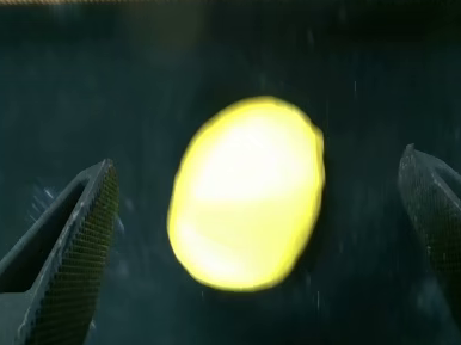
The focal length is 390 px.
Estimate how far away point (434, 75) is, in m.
0.182
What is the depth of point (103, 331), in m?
0.200
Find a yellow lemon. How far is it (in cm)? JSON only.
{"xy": [246, 201], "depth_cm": 13.9}
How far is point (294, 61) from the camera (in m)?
0.186
